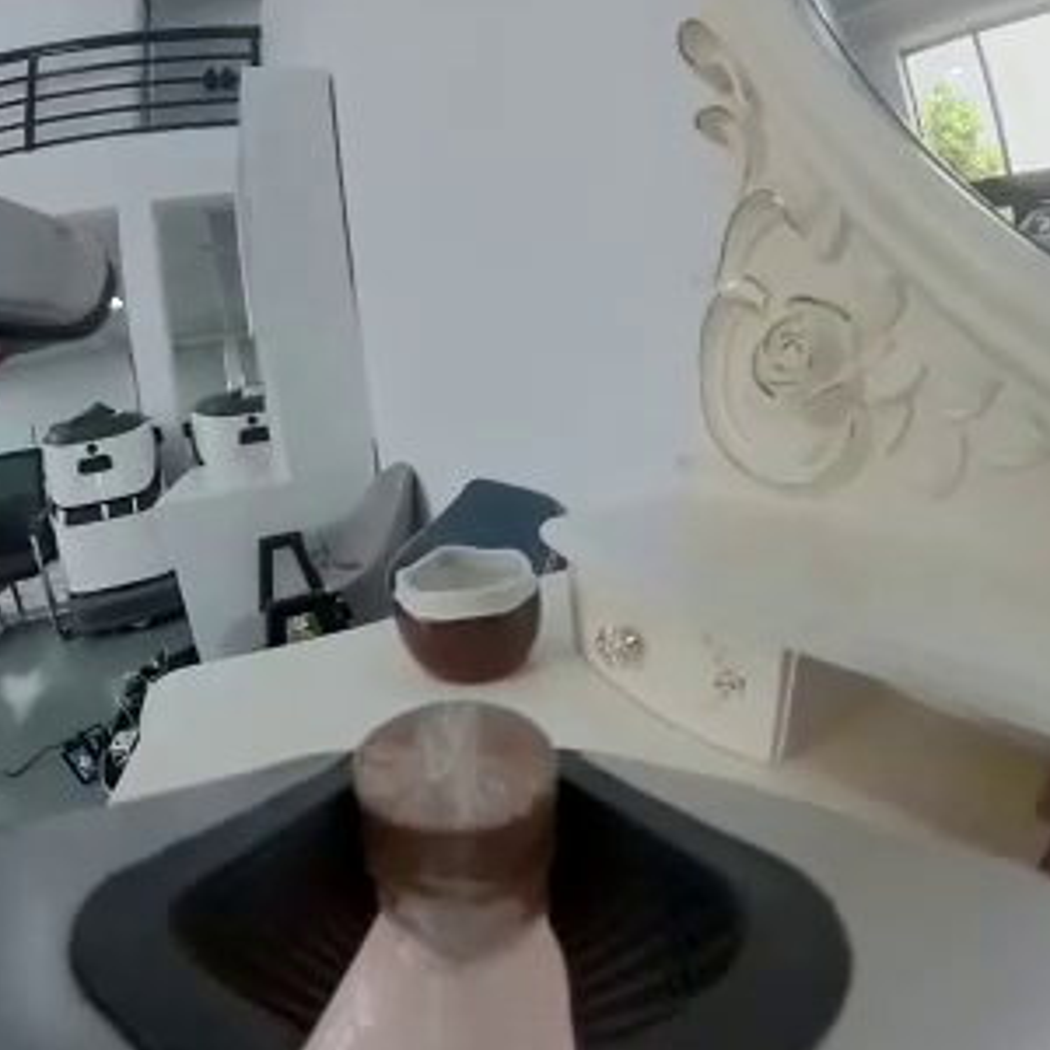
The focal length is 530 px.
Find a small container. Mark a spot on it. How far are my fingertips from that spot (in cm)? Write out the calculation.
Where the fingertips would meet: pixel (445, 727), depth: about 10.7 cm
Small container: pixel (463, 610), depth: about 30.8 cm
Forward = object depth - fingertip depth = 30.8 - 10.7 = 20.1 cm
Right of the fingertips: about -0.2 cm
Down from the fingertips: about 2.5 cm
Total distance = sqrt(forward^2 + right^2 + down^2) = sqrt(20.1^2 + (-0.2)^2 + 2.5^2) = 20.3 cm
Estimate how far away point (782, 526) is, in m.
0.28
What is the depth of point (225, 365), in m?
3.00
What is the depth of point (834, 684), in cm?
21.2
